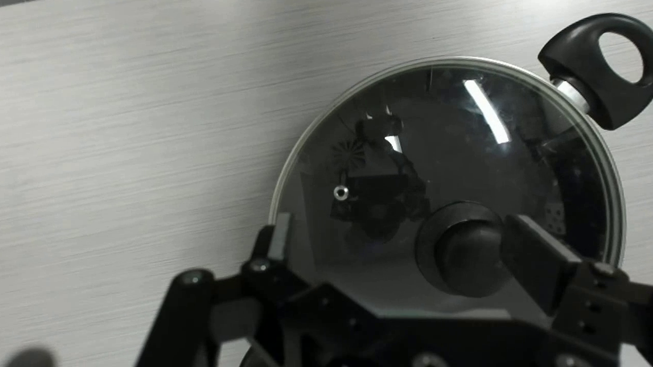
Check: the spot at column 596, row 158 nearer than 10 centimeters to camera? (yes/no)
no
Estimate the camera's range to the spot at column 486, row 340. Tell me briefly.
The spot at column 486, row 340 sits about 8.9 centimeters away.
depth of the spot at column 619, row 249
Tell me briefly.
About 25.5 centimeters.
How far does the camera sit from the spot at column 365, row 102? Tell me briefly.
Approximately 26.7 centimeters.
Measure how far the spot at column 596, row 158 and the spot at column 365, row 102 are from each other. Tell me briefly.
Best guess: 15.9 centimeters.
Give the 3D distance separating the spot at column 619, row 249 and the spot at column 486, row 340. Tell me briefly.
Roughly 23.1 centimeters in a straight line.
